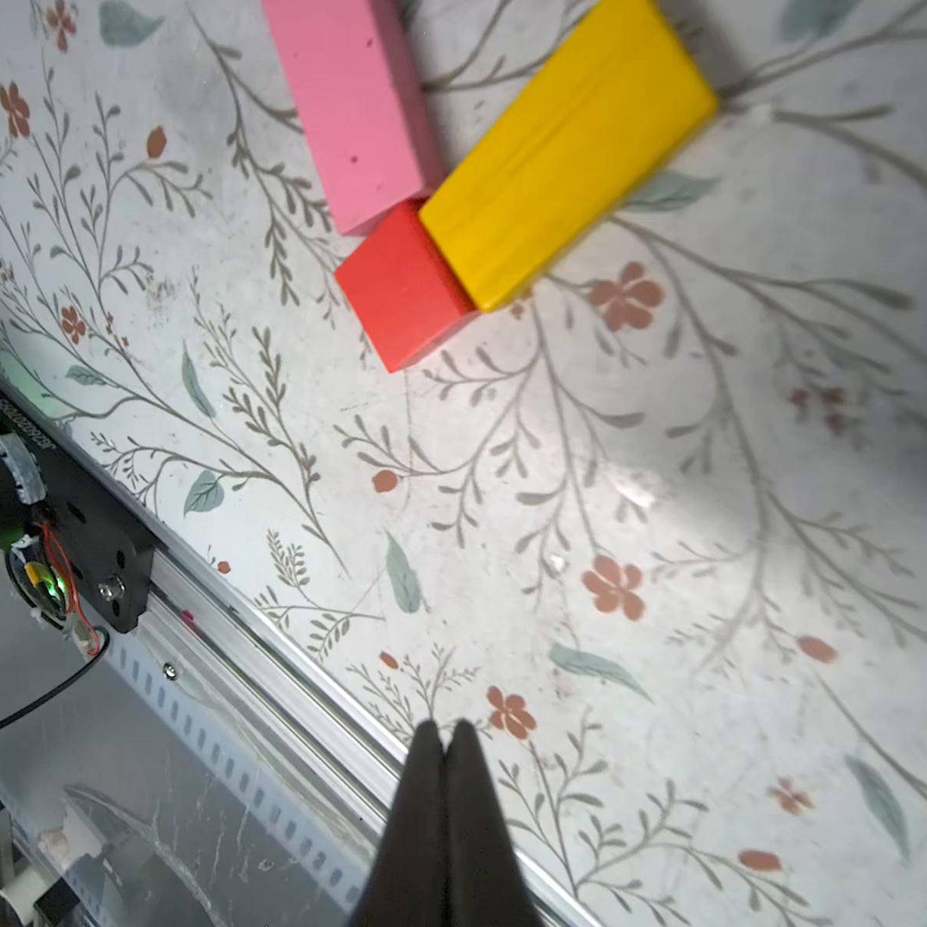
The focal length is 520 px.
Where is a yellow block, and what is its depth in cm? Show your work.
Location: (620, 98)
Edges: (514, 103), (615, 204)
Size in the image = sqrt((615 - 514)^2 + (204 - 103)^2) = 143 px
Physical size ≈ 2.9 cm
Depth = focal length * physical size / size in the image = 520 * 2.9 / 143 = 10.5 cm
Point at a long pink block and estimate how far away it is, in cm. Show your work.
Location: (342, 40)
Edges: (301, 121), (420, 82)
Size in the image = sqrt((420 - 301)^2 + (121 - 82)^2) = 125 px
Physical size ≈ 3.1 cm
Depth = focal length * physical size / size in the image = 520 * 3.1 / 125 = 12.9 cm
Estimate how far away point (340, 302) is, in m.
0.160
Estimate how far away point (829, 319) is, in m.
0.107
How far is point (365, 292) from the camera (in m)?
0.138
